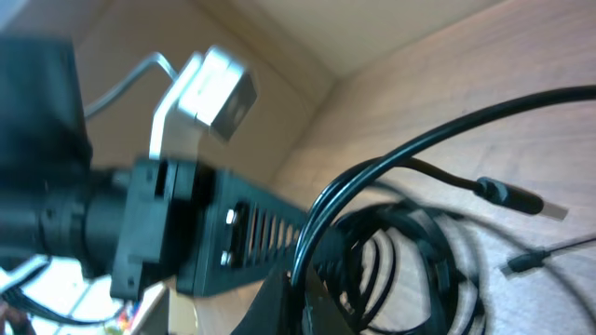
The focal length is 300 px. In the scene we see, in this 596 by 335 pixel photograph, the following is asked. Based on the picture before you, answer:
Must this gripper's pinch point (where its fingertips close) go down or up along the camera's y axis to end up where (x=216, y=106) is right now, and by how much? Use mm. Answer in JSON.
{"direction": "up", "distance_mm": 67}

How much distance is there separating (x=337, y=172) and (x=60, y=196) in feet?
1.571

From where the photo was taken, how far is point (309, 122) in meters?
0.919

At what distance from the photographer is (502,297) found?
239mm

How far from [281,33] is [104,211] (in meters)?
0.838

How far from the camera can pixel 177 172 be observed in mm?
138

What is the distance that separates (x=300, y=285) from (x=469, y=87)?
1.447 feet

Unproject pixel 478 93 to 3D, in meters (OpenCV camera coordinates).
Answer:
(0.243, -0.097, 0.398)

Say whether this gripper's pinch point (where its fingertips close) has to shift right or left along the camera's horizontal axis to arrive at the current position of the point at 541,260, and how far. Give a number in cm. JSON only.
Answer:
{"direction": "right", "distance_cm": 18.9}

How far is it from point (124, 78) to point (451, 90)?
75.7cm

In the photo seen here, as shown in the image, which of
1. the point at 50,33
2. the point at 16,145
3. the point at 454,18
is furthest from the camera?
the point at 50,33

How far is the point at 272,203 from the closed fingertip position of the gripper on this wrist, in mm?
68

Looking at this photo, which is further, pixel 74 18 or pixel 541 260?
pixel 74 18

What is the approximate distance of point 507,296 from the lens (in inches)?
9.28

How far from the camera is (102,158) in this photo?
2.508ft

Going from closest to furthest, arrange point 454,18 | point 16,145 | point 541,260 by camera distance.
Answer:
point 16,145 → point 541,260 → point 454,18

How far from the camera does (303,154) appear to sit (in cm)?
80.4

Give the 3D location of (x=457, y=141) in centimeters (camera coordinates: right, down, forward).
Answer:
(20.3, -3.1, 37.6)

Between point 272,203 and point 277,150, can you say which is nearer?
point 272,203

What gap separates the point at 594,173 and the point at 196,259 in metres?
0.302

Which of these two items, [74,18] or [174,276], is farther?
[74,18]

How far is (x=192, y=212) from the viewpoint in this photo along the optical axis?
0.492 ft

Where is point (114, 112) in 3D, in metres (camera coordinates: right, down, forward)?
(-0.464, -0.140, 0.768)

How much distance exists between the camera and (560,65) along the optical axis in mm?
321

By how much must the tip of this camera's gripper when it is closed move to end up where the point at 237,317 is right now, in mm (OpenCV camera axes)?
(-112, 258, 486)

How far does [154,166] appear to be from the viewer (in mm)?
133

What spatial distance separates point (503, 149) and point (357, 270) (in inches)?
9.88
